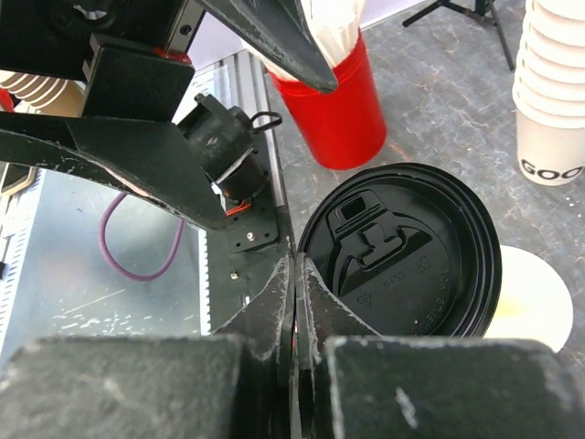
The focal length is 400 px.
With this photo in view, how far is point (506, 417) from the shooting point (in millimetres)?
29

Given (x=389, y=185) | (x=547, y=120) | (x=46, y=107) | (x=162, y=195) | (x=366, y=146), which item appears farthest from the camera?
(x=46, y=107)

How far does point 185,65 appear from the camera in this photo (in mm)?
206

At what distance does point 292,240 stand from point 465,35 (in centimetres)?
37.7

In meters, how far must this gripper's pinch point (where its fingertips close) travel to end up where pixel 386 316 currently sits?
0.049

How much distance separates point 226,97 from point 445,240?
577 mm

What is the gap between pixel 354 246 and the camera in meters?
0.164

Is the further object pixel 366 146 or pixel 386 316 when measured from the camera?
pixel 366 146

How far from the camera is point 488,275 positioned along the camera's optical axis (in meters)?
0.169

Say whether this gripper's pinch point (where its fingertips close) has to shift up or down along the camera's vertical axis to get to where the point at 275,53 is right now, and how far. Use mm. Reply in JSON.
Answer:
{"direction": "up", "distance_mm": 75}

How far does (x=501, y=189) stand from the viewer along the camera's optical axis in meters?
0.422

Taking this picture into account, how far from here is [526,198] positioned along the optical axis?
0.406 m

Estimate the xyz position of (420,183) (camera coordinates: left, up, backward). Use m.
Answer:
(-0.054, 0.015, -0.164)

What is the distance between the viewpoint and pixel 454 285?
0.568ft

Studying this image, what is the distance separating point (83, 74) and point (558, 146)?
0.367 m

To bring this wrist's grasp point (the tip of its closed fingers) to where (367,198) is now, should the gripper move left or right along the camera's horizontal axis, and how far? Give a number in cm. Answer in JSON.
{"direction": "right", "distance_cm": 3.0}

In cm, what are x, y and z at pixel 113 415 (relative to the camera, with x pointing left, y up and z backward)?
(1.4, -1.5, -3.0)

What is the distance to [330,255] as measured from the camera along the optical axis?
16.1 cm

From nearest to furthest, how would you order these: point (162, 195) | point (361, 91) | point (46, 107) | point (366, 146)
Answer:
point (162, 195) → point (361, 91) → point (366, 146) → point (46, 107)

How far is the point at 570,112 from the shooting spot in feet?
0.976

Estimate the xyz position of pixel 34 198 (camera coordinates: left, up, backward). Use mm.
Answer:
(483, 38, -744)

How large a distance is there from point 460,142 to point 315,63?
0.380m

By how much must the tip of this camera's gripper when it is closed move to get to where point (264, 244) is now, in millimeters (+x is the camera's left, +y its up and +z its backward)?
(36, -14, -345)

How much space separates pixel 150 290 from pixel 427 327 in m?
0.446

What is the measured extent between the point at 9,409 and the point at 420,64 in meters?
0.605

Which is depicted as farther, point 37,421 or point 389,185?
point 389,185
